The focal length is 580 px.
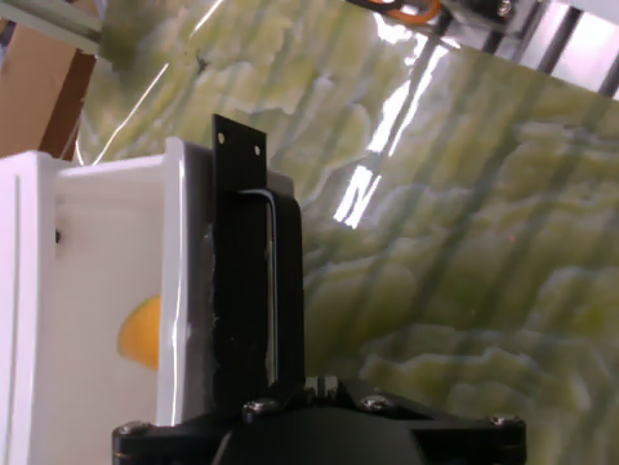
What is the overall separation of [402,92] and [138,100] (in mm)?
264

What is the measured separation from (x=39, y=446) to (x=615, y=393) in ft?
0.970

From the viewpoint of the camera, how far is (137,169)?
27.9 cm

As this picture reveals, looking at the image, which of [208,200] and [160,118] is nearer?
[208,200]

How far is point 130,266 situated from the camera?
0.329 meters

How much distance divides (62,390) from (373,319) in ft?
0.657

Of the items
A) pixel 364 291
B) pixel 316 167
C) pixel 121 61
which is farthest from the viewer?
pixel 121 61

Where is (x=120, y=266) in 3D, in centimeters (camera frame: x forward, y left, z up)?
(32.3, 10.3, -1.9)

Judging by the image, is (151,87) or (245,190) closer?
(245,190)

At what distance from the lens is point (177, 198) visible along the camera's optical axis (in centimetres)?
25.5

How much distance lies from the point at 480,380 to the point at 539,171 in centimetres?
13.4

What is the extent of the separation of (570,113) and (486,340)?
0.147 meters

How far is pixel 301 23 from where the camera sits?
1.515 feet

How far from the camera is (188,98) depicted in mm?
520

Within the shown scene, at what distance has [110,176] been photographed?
290mm

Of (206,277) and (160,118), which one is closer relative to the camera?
(206,277)

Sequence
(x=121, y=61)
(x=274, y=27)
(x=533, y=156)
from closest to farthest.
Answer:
(x=533, y=156), (x=274, y=27), (x=121, y=61)

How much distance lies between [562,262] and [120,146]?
0.405 m

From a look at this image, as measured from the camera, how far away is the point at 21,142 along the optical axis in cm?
150.5

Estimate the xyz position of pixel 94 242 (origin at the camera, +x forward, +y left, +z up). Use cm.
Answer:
(31.0, 11.2, -0.5)

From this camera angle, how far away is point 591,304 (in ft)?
1.079

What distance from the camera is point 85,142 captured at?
0.573 m

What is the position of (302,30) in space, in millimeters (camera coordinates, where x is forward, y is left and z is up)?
(460, 6, 160)
